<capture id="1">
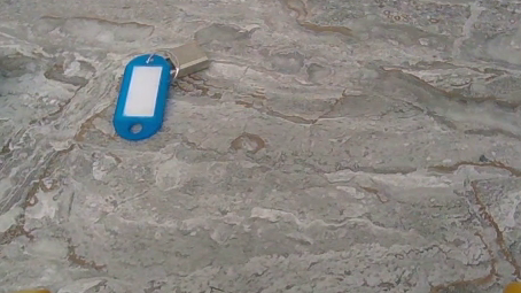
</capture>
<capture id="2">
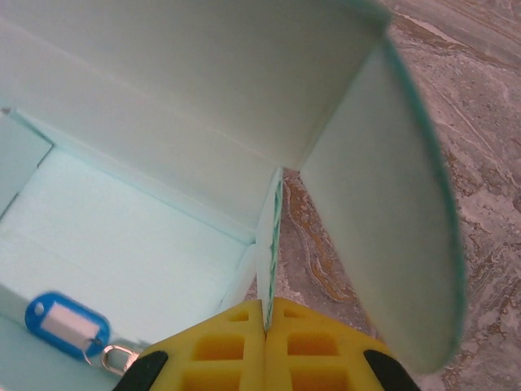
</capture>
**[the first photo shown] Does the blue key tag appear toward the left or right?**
left

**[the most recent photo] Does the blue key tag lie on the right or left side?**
left

